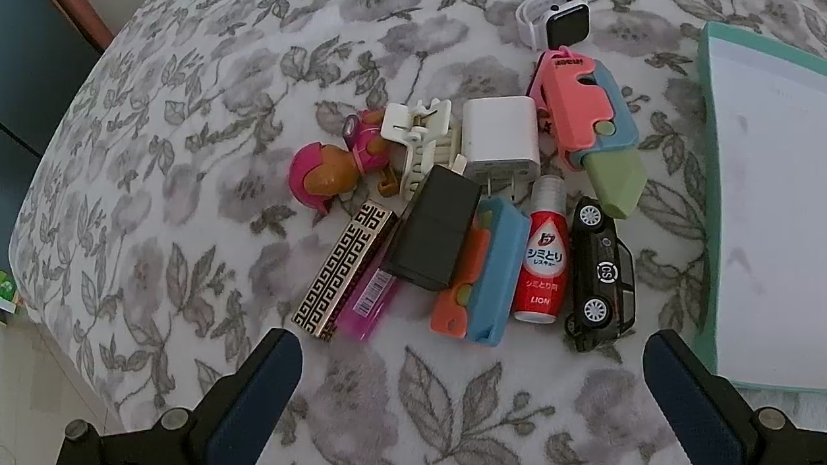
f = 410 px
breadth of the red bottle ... 0.021 m
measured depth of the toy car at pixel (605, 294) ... 0.163 m
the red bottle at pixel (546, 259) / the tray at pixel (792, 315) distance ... 0.147 m
